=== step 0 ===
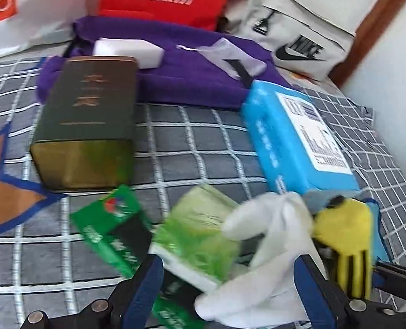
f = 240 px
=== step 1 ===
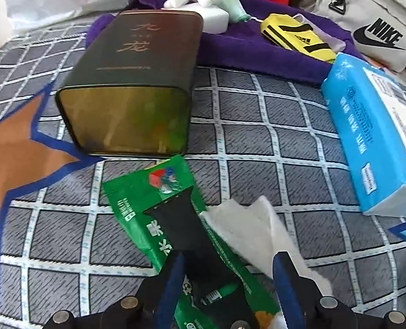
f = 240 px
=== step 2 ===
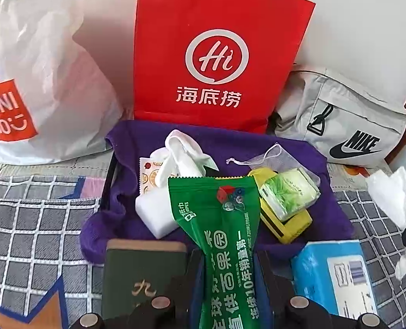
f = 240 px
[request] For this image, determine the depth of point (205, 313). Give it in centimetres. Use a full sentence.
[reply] By my estimate, point (205, 313) is 9.6 centimetres from the camera.
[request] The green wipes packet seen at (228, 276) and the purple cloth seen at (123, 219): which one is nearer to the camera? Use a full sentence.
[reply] From the camera's viewpoint, the closer of the green wipes packet seen at (228, 276) and the purple cloth seen at (123, 219) is the green wipes packet.
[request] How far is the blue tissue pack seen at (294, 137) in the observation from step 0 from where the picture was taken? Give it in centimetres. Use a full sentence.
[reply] The blue tissue pack seen at (294, 137) in the observation from step 0 has a depth from the camera of 22.1 centimetres.
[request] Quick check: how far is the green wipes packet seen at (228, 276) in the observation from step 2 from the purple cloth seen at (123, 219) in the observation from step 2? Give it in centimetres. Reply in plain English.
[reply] Straight-line distance, the green wipes packet seen at (228, 276) in the observation from step 2 to the purple cloth seen at (123, 219) in the observation from step 2: 19.0 centimetres.
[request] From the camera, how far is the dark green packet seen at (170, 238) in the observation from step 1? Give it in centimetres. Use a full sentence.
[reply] The camera sees the dark green packet seen at (170, 238) in the observation from step 1 at a depth of 12.4 centimetres.
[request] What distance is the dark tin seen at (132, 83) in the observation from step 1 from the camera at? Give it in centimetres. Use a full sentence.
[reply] The photo places the dark tin seen at (132, 83) in the observation from step 1 at a depth of 11.3 centimetres.
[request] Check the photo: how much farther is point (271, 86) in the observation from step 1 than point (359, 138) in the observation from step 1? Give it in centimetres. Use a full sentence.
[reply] Point (271, 86) in the observation from step 1 sits deeper in the scene than point (359, 138) in the observation from step 1, by 6.0 centimetres.
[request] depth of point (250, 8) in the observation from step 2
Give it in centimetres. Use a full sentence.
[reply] The estimated depth of point (250, 8) in the observation from step 2 from the camera is 25.2 centimetres.
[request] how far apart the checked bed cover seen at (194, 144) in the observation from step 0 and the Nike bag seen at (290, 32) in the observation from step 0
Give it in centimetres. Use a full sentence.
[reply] Between the checked bed cover seen at (194, 144) in the observation from step 0 and the Nike bag seen at (290, 32) in the observation from step 0, the distance is 36.6 centimetres.
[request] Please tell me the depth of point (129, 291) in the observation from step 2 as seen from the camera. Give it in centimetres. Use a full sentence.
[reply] The photo places point (129, 291) in the observation from step 2 at a depth of 17.5 centimetres.
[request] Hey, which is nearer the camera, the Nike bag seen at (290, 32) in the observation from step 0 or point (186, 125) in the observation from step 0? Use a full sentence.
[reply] Comparing how far the Nike bag seen at (290, 32) in the observation from step 0 and point (186, 125) in the observation from step 0 are from the camera, the nearer is point (186, 125) in the observation from step 0.
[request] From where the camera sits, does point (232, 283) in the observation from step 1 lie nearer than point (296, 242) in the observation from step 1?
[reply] yes
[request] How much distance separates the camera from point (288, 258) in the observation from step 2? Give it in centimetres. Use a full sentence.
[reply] In camera coordinates, point (288, 258) in the observation from step 2 has a depth of 26.7 centimetres.
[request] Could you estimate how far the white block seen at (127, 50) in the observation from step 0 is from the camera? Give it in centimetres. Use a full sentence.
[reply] The white block seen at (127, 50) in the observation from step 0 appears at a camera distance of 26.0 centimetres.
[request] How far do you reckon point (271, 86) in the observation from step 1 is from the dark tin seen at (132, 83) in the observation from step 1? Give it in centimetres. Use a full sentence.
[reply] The Euclidean distance from point (271, 86) in the observation from step 1 to the dark tin seen at (132, 83) in the observation from step 1 measures 16.0 centimetres.
